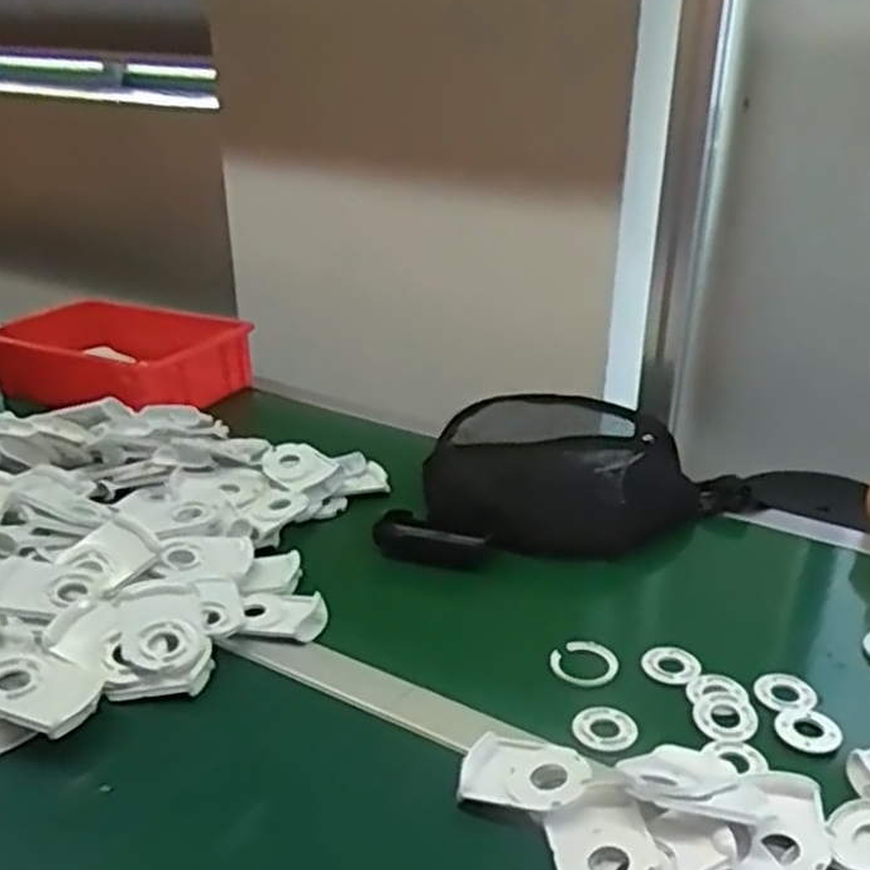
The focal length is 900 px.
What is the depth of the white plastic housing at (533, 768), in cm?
59.4
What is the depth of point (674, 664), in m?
0.724
